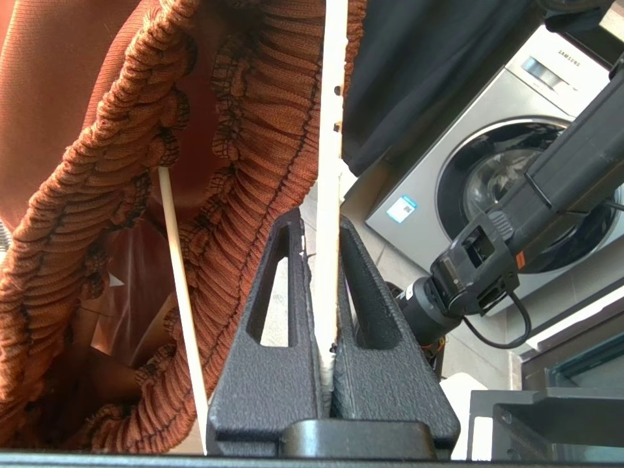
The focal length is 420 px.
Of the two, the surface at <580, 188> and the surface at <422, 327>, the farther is the surface at <422, 327>.
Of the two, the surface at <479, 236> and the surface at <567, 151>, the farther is the surface at <479, 236>.
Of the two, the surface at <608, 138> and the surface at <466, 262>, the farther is the surface at <466, 262>.
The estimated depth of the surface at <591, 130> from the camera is 40.1 centimeters.
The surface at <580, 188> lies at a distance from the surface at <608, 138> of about 4.9 centimeters.
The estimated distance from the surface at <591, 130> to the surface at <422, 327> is 32.6 centimeters.
